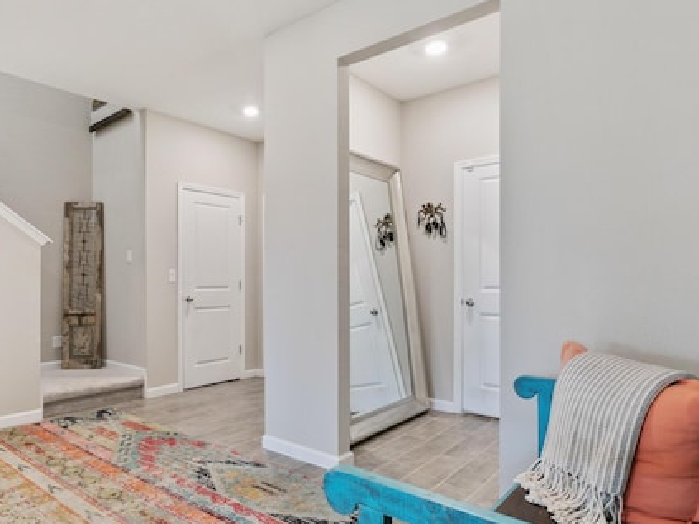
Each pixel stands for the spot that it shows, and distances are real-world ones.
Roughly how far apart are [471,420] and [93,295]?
13.0ft

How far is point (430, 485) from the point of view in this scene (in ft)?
8.61

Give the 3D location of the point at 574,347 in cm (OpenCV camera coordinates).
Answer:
(77, 30, 176)

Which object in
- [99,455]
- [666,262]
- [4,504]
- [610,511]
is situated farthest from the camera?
[99,455]

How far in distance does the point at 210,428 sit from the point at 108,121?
3.55 m

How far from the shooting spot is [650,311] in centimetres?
181

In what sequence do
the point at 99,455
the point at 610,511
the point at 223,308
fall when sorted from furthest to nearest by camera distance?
the point at 223,308, the point at 99,455, the point at 610,511

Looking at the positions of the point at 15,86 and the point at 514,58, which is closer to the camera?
the point at 514,58

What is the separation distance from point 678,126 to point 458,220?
89.6 inches

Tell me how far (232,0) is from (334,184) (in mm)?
1192

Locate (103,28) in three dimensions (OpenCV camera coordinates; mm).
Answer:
(-1585, -1488, 2971)

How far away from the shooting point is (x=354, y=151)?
375 centimetres

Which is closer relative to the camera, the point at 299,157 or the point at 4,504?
the point at 4,504

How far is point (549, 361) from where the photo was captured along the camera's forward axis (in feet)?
6.50

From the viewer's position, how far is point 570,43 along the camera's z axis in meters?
2.01

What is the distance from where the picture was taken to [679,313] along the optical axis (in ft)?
5.80

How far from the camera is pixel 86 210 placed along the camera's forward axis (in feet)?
16.4

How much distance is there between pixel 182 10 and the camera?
9.22 feet

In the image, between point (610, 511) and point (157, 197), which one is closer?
point (610, 511)

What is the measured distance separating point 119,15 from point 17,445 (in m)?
2.83

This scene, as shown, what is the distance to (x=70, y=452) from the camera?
9.29 feet

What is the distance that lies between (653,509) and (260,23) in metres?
3.02

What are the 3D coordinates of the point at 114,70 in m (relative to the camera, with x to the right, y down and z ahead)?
(-1.81, -1.47, 3.56)
